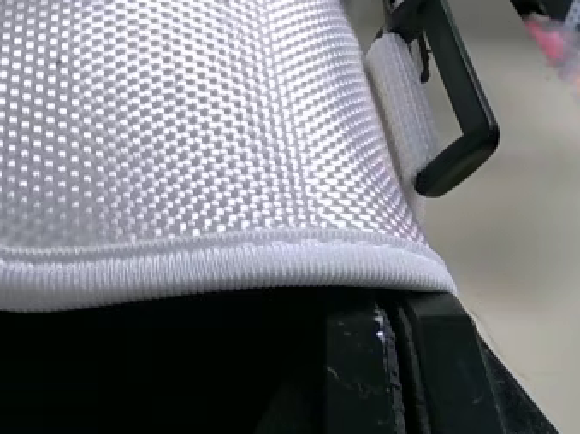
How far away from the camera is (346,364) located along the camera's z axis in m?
0.066

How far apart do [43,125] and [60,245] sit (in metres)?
0.015

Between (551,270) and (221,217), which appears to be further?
(551,270)

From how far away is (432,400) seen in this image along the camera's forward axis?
6.2 cm

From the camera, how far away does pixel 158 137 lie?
3.05 inches

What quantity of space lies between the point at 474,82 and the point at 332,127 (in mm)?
30

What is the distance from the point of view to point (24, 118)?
0.259 ft

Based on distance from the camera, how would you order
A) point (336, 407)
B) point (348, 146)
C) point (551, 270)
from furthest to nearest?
point (551, 270), point (348, 146), point (336, 407)

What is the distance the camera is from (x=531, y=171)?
0.606 ft

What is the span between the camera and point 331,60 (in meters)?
0.091

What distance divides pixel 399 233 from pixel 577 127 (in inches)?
6.03

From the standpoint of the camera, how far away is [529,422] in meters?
0.063

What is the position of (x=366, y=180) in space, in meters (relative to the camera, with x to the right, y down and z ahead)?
(0.009, -0.004, 0.080)

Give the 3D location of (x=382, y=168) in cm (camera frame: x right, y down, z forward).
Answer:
(1.2, -0.6, 8.5)

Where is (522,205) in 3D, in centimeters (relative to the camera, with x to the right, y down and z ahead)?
(6.0, -0.3, 17.2)

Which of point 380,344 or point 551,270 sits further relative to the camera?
point 551,270

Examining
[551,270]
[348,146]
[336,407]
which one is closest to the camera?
[336,407]

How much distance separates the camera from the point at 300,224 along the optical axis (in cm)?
7.3

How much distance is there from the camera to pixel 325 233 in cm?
7.3

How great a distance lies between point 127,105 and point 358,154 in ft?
0.091
